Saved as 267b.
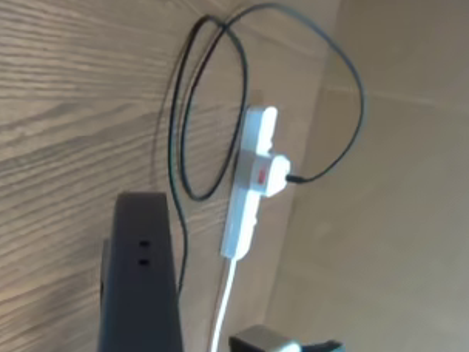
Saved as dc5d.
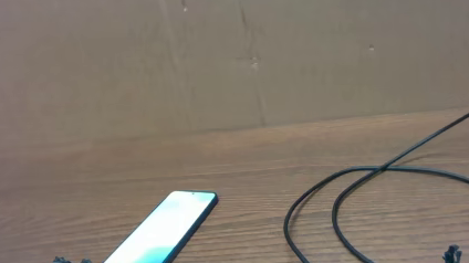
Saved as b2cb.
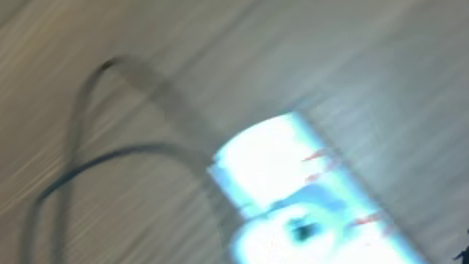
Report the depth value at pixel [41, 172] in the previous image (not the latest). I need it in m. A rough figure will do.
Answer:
~0.70 meters.
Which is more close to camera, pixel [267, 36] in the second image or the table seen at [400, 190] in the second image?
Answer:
The table seen at [400, 190] in the second image.
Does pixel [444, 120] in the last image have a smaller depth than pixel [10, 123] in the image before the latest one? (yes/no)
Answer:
Yes.
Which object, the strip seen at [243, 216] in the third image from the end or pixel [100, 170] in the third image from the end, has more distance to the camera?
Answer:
The strip seen at [243, 216] in the third image from the end.
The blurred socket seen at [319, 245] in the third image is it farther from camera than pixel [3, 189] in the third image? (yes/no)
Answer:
No.
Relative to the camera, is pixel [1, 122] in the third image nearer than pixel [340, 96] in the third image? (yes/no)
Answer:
No.
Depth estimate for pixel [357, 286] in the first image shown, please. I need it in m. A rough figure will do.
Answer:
~1.04 meters.
